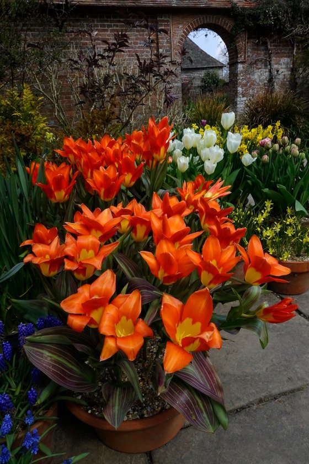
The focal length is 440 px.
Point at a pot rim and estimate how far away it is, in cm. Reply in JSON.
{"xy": [125, 423], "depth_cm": 117.6}
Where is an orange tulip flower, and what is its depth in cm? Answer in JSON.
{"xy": [188, 328], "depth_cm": 91.1}
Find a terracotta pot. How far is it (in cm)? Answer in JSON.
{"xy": [133, 430], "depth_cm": 117.9}
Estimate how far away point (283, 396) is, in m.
1.441
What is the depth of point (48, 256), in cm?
103.3
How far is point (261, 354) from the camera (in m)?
1.651
